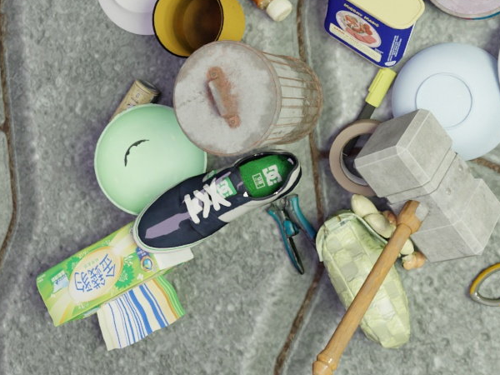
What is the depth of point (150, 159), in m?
1.01
